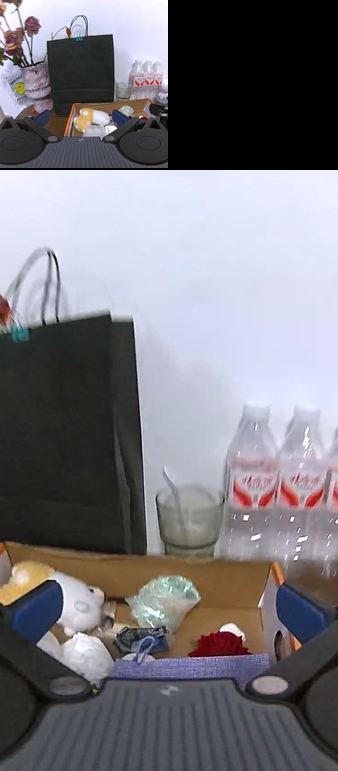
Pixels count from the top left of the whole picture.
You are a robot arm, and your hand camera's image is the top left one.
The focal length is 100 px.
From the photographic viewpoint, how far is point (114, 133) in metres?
0.064

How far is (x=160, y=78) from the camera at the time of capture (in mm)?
381

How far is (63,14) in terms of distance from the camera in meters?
0.365

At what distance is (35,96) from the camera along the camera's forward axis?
385mm

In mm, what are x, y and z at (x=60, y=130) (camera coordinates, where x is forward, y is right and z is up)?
(332, -88, -179)

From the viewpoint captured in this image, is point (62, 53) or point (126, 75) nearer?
point (62, 53)

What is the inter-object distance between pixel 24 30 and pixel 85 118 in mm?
382

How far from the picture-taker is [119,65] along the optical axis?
44.0 cm

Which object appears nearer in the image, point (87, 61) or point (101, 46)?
point (101, 46)

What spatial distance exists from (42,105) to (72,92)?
17.3 cm

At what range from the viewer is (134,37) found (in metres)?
0.379

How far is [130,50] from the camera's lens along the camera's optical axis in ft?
1.336

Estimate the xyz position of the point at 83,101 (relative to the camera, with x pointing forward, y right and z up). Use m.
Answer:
(0.389, 0.000, -0.070)

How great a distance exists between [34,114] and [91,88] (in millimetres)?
315

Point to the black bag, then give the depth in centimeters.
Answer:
[80, 72], 35.6 centimeters

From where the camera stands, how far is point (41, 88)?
39.3cm

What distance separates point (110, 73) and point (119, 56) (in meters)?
0.144

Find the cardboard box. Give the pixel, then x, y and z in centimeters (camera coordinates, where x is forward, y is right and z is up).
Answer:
(107, 106), at (37.3, 9.7, -8.9)

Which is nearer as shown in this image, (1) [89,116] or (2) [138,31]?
(1) [89,116]
